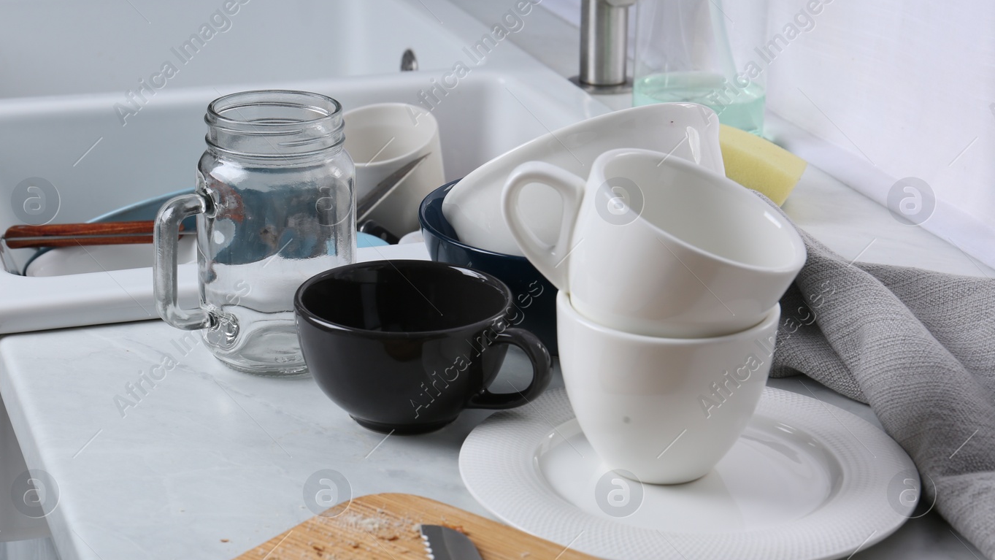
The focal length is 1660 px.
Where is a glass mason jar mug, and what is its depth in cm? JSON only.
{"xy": [259, 223], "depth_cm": 87.3}
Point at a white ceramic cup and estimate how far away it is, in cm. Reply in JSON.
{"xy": [660, 244], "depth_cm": 68.3}
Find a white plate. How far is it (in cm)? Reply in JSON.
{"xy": [715, 515], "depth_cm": 73.5}
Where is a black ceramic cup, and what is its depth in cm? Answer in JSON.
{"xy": [412, 342], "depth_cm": 75.5}
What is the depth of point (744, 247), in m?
0.756
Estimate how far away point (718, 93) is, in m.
1.268
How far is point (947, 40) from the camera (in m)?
1.086
